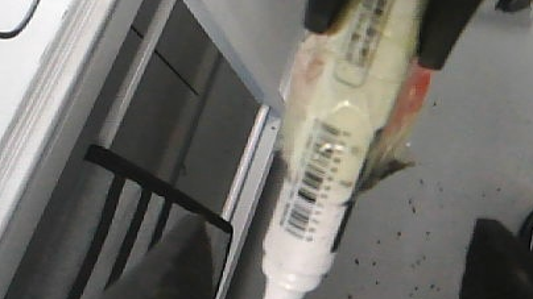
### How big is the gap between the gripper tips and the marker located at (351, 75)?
Roughly 3.4 centimetres

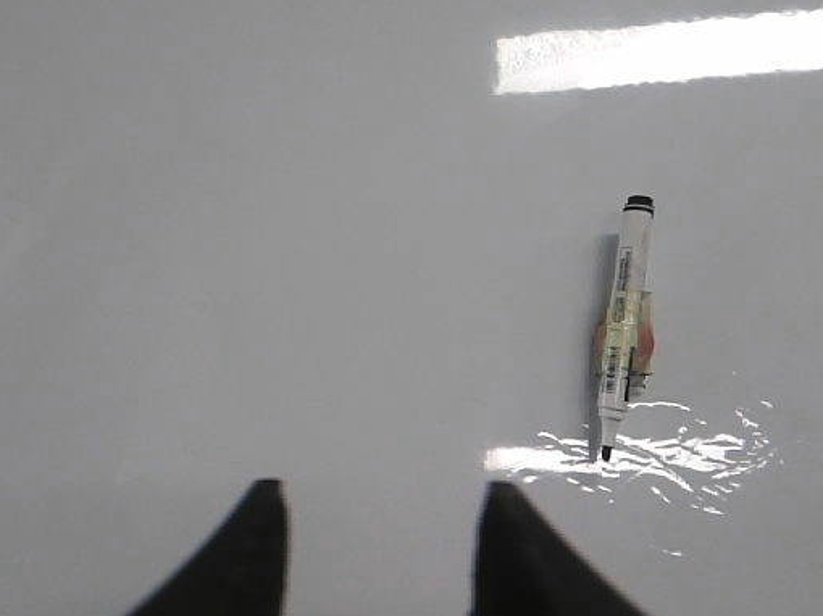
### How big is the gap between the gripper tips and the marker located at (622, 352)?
Roughly 30.7 centimetres

